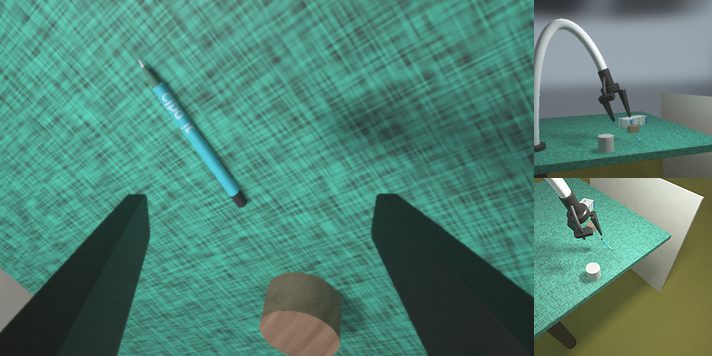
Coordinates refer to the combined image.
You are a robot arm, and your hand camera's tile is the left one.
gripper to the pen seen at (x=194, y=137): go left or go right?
left

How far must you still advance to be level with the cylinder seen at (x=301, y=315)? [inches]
around 3.2 in

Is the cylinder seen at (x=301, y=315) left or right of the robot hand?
right

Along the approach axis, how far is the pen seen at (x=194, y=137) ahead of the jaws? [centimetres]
around 10.5 cm

